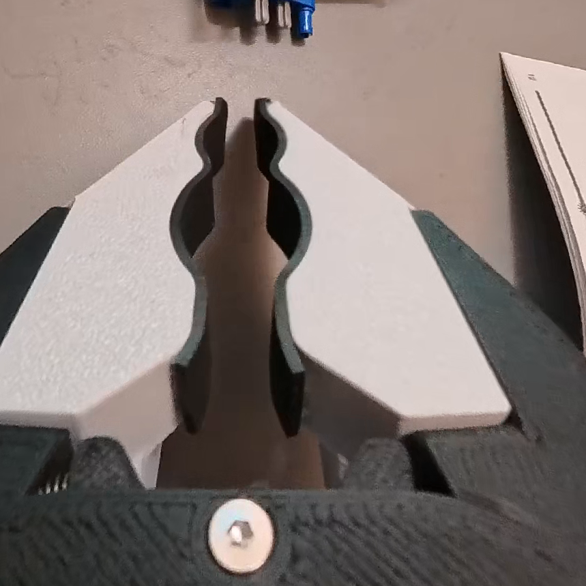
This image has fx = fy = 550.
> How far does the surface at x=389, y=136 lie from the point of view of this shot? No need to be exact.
Approximately 17 cm.
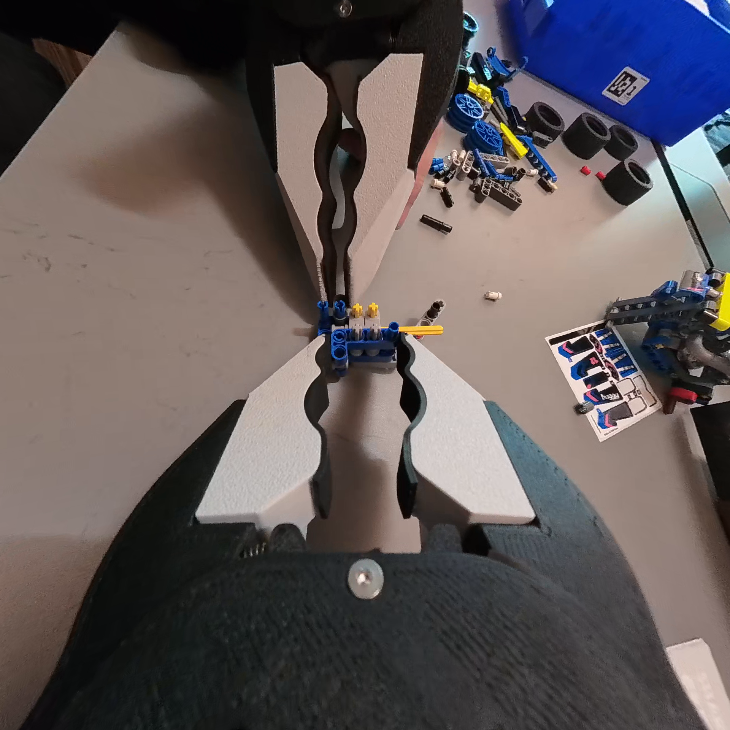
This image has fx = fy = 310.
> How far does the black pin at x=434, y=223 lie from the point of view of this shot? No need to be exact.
Approximately 22 cm.
